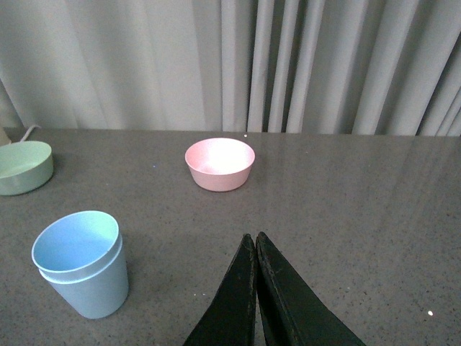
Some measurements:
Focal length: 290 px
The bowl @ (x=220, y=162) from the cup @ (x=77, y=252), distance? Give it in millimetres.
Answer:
Approximately 302 mm.
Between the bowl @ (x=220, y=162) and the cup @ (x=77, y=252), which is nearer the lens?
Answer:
The cup is closer.
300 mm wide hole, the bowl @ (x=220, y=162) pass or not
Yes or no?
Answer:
Yes
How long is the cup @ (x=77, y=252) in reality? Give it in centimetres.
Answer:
11.2 cm, roughly.
